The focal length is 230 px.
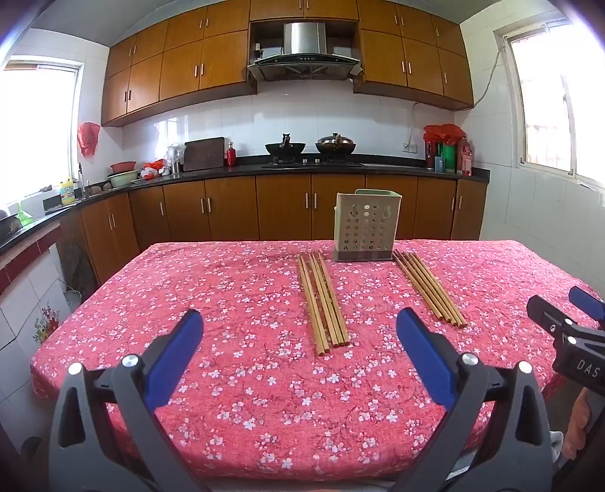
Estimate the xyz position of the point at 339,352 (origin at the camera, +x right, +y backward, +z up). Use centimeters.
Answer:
(4.6, -25.7, -12.6)

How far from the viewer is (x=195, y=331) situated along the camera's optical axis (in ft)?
0.33

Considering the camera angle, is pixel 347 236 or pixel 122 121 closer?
pixel 347 236

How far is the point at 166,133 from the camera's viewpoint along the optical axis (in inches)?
75.66

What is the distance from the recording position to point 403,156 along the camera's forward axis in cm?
201.6

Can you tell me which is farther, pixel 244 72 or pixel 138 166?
pixel 138 166

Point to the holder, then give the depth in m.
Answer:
(365,227), 0.464 m

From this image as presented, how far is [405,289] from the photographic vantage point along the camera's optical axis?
14.91 inches

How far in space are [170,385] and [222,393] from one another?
0.540ft

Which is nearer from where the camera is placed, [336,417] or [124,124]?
[336,417]

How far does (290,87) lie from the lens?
179.4 centimetres

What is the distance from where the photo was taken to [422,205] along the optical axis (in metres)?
1.61

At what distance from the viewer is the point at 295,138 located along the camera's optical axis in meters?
1.98

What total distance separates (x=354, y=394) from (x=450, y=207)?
1897 millimetres

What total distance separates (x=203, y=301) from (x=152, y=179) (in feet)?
6.44

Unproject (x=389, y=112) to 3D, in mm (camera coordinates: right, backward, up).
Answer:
(855, -1862, 1305)

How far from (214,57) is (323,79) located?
1.02m

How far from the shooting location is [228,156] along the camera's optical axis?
195.6 cm
